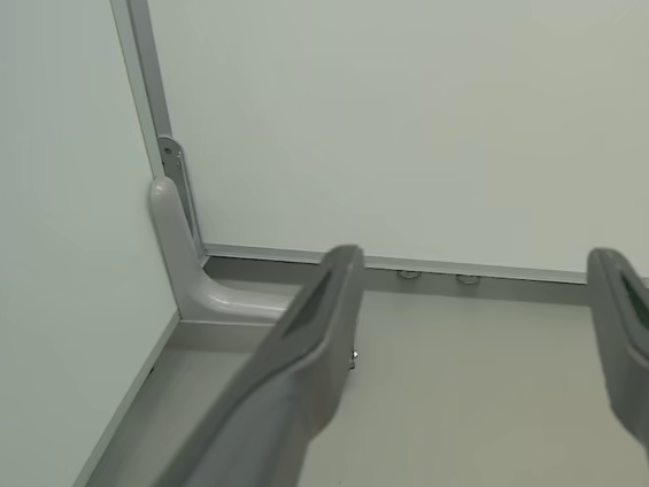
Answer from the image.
Measured from the camera, pixel [278, 130] is 27.7 in away.
In camera coordinates, pixel [148, 347] has a depth of 26.2 in.
Of pixel [576, 324] and pixel [603, 149], the more remote from the camera is pixel [576, 324].
From where the picture was taken, pixel [218, 464] is about 2.8 in away.
The 3D distance between pixel [148, 347] and pixel [218, 464] comes to 24.6 in.
